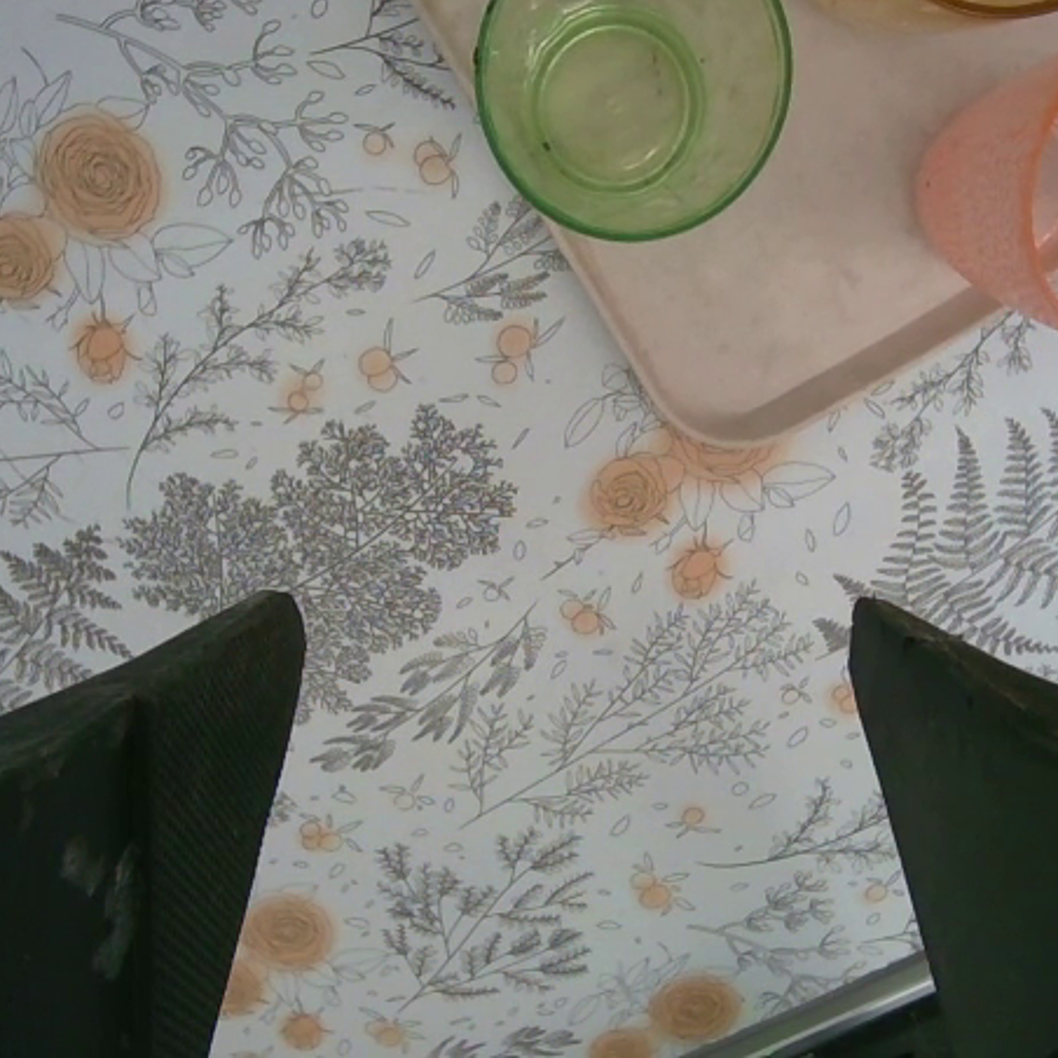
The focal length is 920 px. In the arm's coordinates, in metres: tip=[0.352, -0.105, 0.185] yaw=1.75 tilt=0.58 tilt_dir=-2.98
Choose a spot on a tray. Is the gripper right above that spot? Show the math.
Tray: pixel (768, 314)
Spot straight below the gripper: (571, 409)
Gap right in the picture ≈ 0.066 m
Gap up in the picture ≈ 0.032 m
Picture right, in the arm's axes = (cos(yaw), sin(yaw)) = (cos(1.75), sin(1.75)) = (-0.178, 0.984)
Picture up, in the arm's axes = (-sin(yaw), cos(yaw)) = (-0.984, -0.178)
Move = gap right × picture right + gap up × picture up = 0.066 × (-0.178, 0.984) + 0.032 × (-0.984, -0.178) = (-0.043, 0.059) m
Goal = tip + move = (0.352, -0.105) + (-0.043, 0.059) = (0.309, -0.046) m
Distance to move = √((-0.043)² + 0.059²) = 0.073 m
Lined up (within 0.02 m)? 0.073 ≥ 0.02, so no
